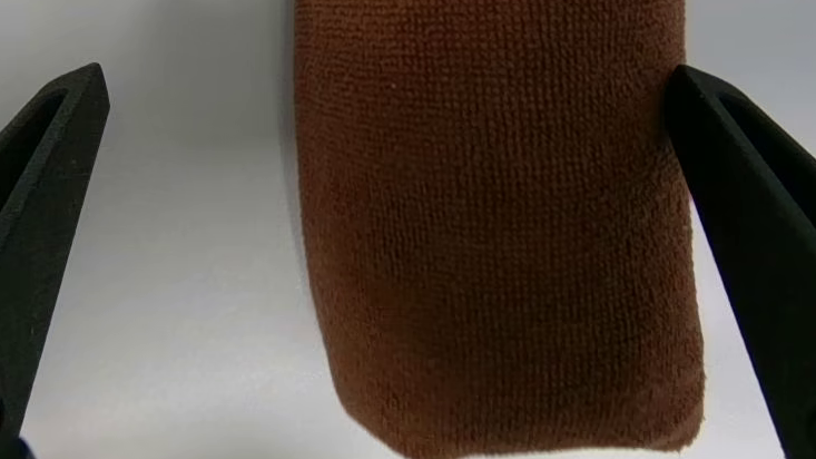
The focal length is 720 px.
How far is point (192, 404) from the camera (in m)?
0.185
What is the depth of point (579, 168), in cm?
12.6
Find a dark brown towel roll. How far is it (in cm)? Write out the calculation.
Location: (488, 37)
Edge pixels: (298, 149), (664, 133)
Span in the image = √((664 - 298)² + (149 - 133)²) = 366 px
Actual span ≈ 6.7 cm
Depth = focal length × actual span / span in the image = 720 × 6.7 / 366 = 13.2 cm
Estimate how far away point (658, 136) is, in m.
0.128
